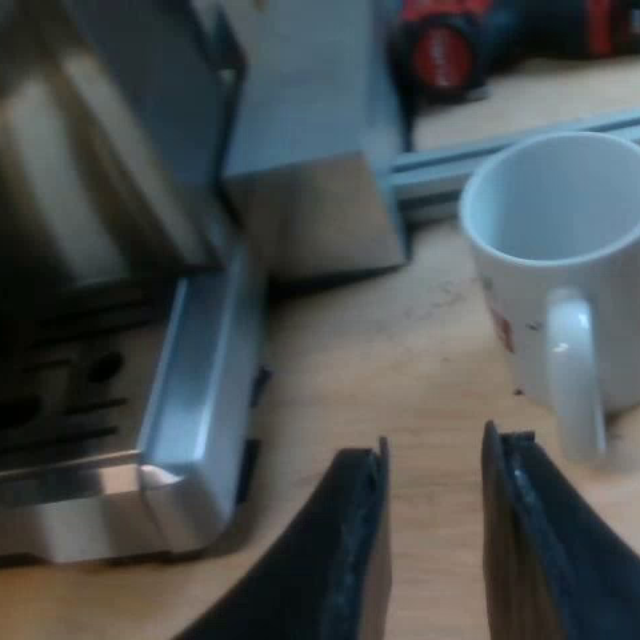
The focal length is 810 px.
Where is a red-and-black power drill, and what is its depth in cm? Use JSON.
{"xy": [527, 34], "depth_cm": 55.2}
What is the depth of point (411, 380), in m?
0.405
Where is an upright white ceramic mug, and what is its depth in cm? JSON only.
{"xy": [564, 267], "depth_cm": 30.0}
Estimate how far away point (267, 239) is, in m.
0.443
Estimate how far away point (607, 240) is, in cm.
37.2
